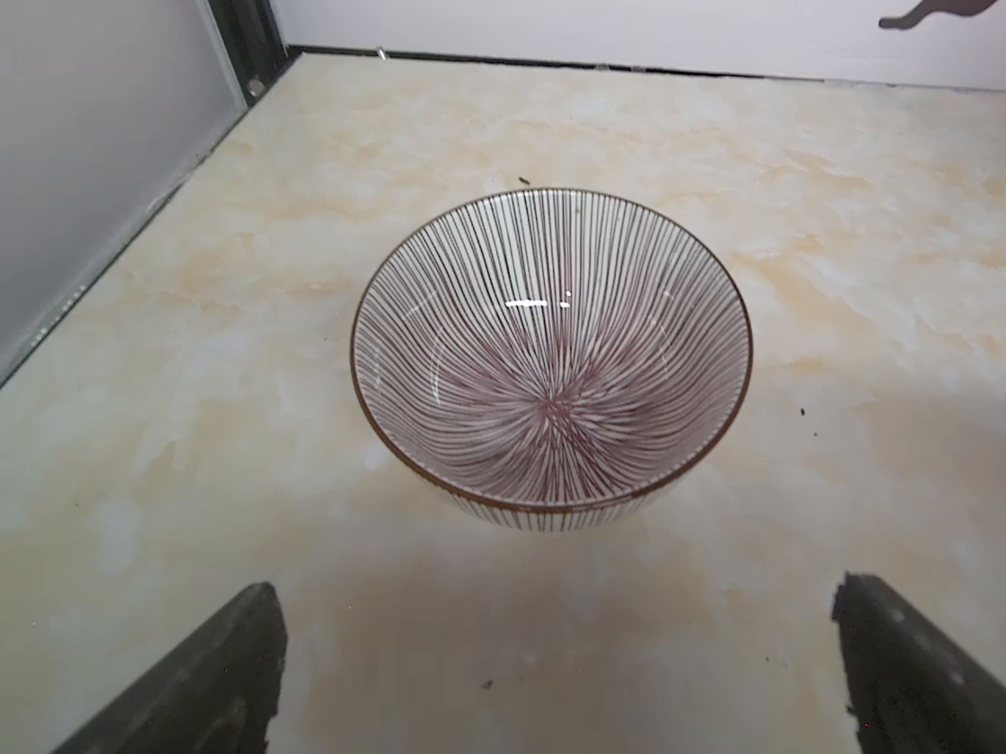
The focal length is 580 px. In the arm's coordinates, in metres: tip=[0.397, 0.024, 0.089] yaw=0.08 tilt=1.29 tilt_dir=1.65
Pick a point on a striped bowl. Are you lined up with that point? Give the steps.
Striped bowl: at (550, 360)
Going straight down, the gripper lands at: (550, 739)
Gap right in the image ~ 0.000 m
Gap up in the image ~ 0.100 m
Image right, in the arm's axes = (cos(yaw), sin(yaw)) = (cos(0.08), sin(0.08)) = (0.997, 0.080)
Image up, in the arm's axes = (-sin(yaw), cos(yaw)) = (-0.080, 0.997)
Move = gap right * image right + gap up * image up = 0.000 * (0.997, 0.080) + 0.100 * (-0.080, 0.997) = (-0.008, 0.100) m
Target = tip + move = (0.397, 0.024) + (-0.008, 0.100) = (0.389, 0.124) m
Distance to move = sqrt((-0.008)**2 + 0.100**2) = 0.100 m
Lined up (within 0.02 m)? 0.100 >= 0.02, so no
